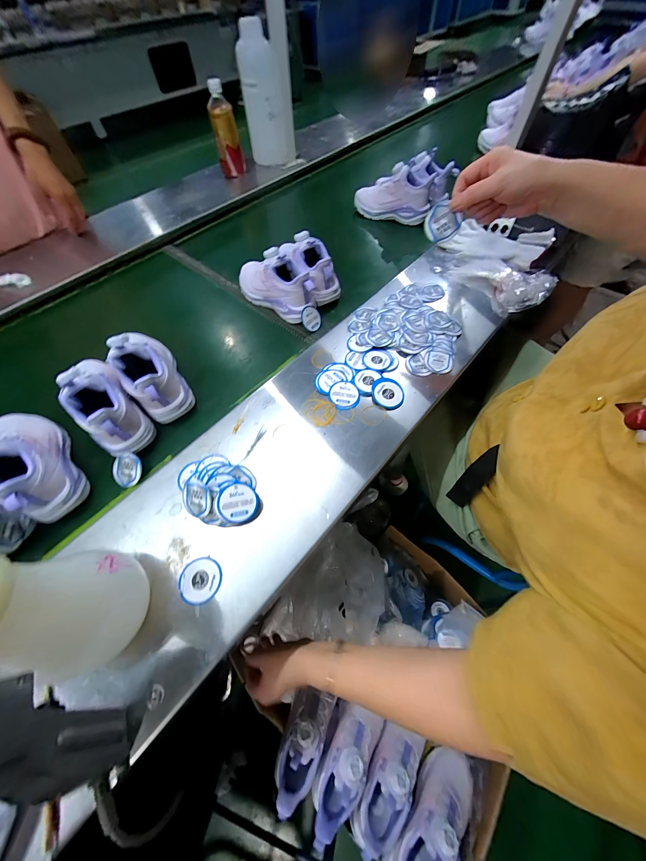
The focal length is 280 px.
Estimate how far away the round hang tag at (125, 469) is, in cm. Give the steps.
Opposite edges: (127, 453), (127, 489)
Physical size across the line of sight: about 5.3 cm
Size in pixels = 489 - 453 = 36 px
Depth = focal length * physical size / size in pixels = 280 * 5.3 / 36 = 41.2 cm
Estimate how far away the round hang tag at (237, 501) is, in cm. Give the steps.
Opposite edges: (215, 504), (259, 504)
Physical size across the line of sight: about 5.6 cm
Size in pixels = 259 - 215 = 44 px
Depth = focal length * physical size / size in pixels = 280 * 5.6 / 44 = 35.6 cm
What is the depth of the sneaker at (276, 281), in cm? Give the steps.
Opposite edges: (241, 267), (303, 321)
Physical size across the line of sight: about 16.9 cm
Size in pixels = sqrt((303 - 241)^2 + (321 - 267)^2) = 82 px
Depth = focal length * physical size / size in pixels = 280 * 16.9 / 82 = 57.7 cm
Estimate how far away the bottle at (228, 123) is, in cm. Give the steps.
Opposite edges: (212, 77), (236, 178)
Physical size across the line of sight: about 31.5 cm
Size in pixels = sqrt((236 - 212)^2 + (178 - 77)^2) = 104 px
Depth = focal length * physical size / size in pixels = 280 * 31.5 / 104 = 84.8 cm
